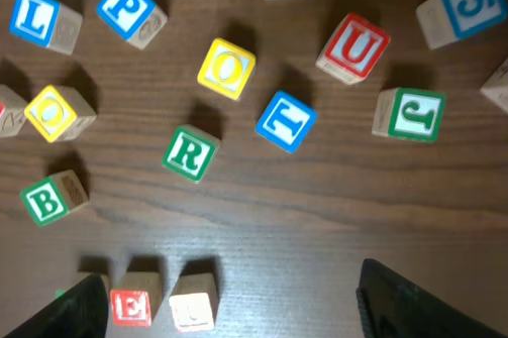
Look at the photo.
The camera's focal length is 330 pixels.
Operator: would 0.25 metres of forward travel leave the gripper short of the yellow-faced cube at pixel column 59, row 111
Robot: no
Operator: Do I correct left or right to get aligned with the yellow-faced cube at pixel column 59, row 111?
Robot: left
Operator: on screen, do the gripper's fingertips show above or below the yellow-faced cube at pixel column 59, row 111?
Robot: below
